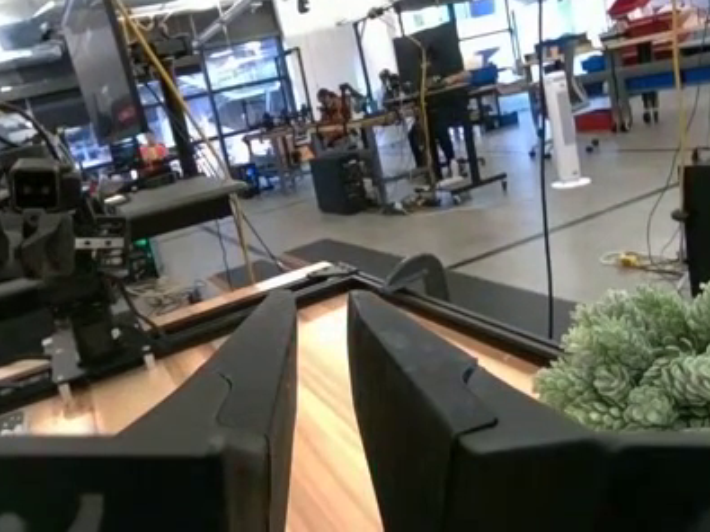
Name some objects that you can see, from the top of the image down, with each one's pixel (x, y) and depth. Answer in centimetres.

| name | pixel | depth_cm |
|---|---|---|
| black monitor | [441, 44] | 436.1 |
| standing desk | [367, 126] | 506.5 |
| standing desk | [283, 139] | 566.6 |
| black desktop computer | [338, 186] | 511.7 |

